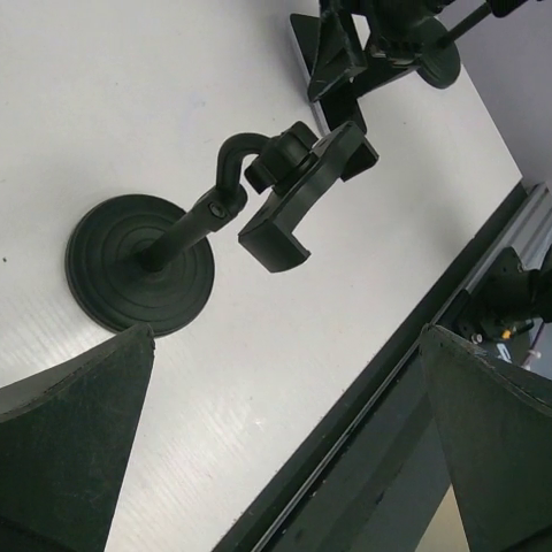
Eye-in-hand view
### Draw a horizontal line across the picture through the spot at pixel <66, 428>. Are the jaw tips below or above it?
above

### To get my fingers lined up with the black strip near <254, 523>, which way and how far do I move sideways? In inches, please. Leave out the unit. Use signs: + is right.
-1.1

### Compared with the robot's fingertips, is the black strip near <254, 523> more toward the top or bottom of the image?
bottom

